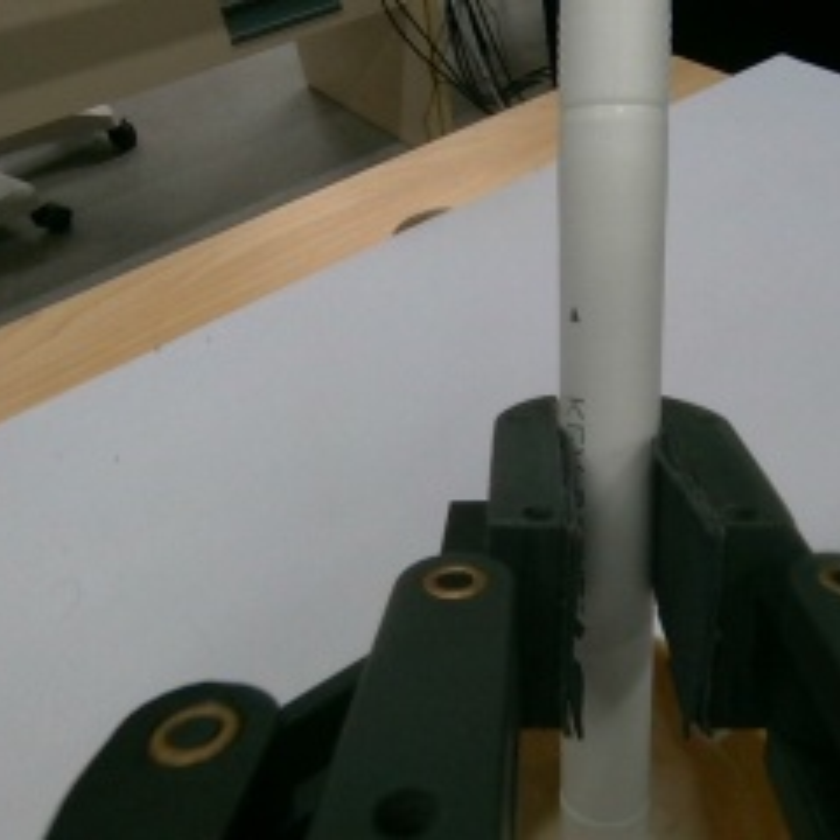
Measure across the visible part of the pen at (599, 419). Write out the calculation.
True size ≈ 1.2 cm
Edge pixels: (558, 419), (659, 419)
Size in the image = 659 − 558 = 101 px
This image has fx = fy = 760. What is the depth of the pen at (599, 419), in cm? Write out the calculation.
Distance = focal length × true size / size in the image = 760 × 1.2 / 101 = 9.0 cm
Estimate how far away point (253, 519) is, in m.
0.244
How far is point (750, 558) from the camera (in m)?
0.075
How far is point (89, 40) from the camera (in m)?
1.150
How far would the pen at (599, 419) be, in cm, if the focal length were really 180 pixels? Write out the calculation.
Distance = focal length × true size / size in the image = 180 × 1.2 / 101 = 2.1 cm
